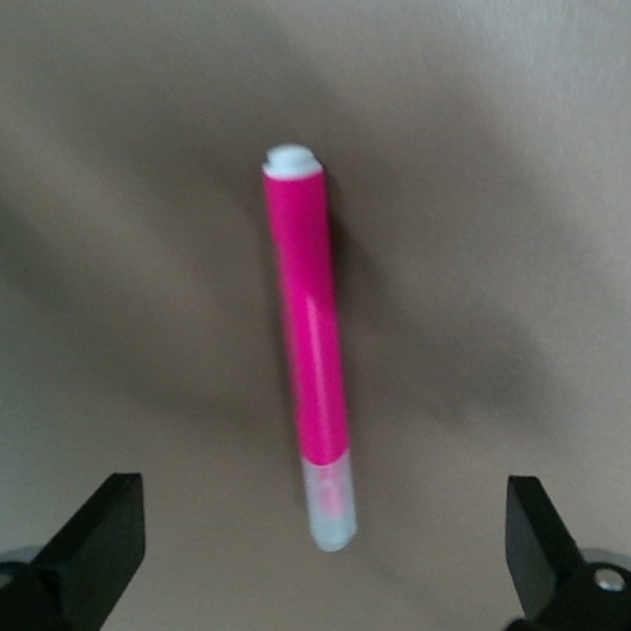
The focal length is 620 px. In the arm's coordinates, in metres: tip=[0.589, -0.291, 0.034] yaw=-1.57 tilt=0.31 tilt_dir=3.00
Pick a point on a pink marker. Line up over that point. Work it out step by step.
Pink marker: at (294, 178)
Where the gripper would land: (337, 413)
Gap right in the picture ≈ -0.008 m
Gap up in the picture ≈ 0.076 m
Picture right, in the arm's axes = (cos(yaw), sin(yaw)) = (cos(-1.57), sin(-1.57)) = (0.001, -1.000)
Picture up, in the arm's axes = (-sin(yaw), cos(yaw)) = (1.000, 0.001)
Move = gap right · picture right + gap up · picture up = -0.008 · (0.001, -1.000) + 0.076 · (1.000, 0.001) = (0.076, 0.008) m
New position = tip + move = (0.589, -0.291) + (0.076, 0.008) = (0.665, -0.283) m
Length of the move = √(0.076² + 0.008²) = 0.076 m
Lined up before the move (within 0.02 m)? 0.076 ≥ 0.02, so no
